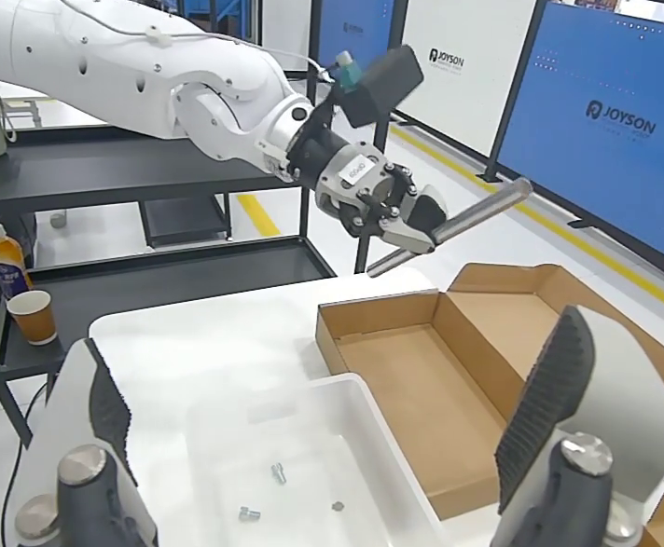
Could you work out the distance between the black shelf cart at 67,173 and the surface at 29,544?
A. 2.86 meters B. 1.83 meters C. 1.17 meters D. 0.75 meters
Answer: D
Which is farther away in this picture, the black shelf cart at 67,173 or the surface at 29,544?
A. the surface at 29,544 B. the black shelf cart at 67,173
Answer: B
Depth to the surface at 536,527, please.
A. 0.13 meters B. 0.52 meters C. 0.26 meters D. 0.07 meters
Answer: D
Judging from the image, how far is the surface at 604,53 from the surface at 1,183?
A. 1.03 meters B. 4.75 meters C. 0.48 meters D. 2.22 meters
Answer: D
